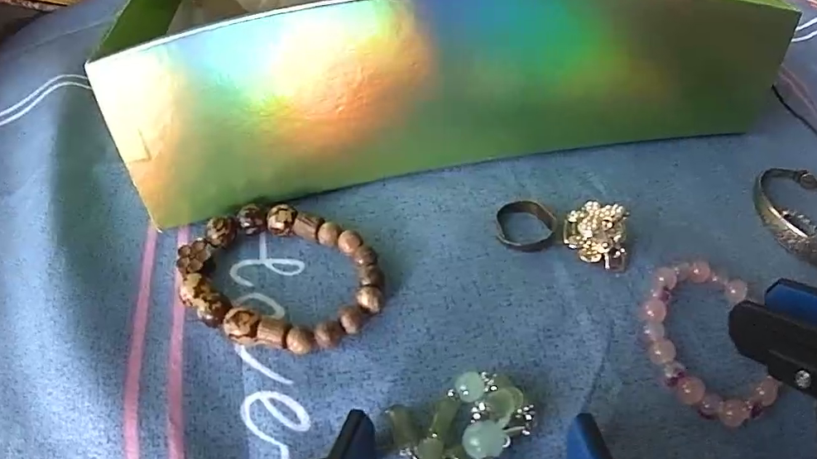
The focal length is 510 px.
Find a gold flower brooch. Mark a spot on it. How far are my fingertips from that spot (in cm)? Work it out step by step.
Where the fingertips would meet: pixel (465, 428), depth: about 13.1 cm
Gold flower brooch: pixel (595, 234), depth: about 16.0 cm
Ahead = object depth - fingertip depth = 16.0 - 13.1 = 2.9 cm
Right of the fingertips: about 4.2 cm
Down from the fingertips: about -5.4 cm
Straight-line distance = sqrt(ahead^2 + right^2 + down^2) = sqrt(2.9^2 + 4.2^2 + (-5.4)^2) = 7.4 cm
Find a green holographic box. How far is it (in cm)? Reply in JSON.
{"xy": [433, 84], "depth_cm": 15.3}
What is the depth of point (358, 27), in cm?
12.8
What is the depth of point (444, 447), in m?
0.123
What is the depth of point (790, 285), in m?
0.144
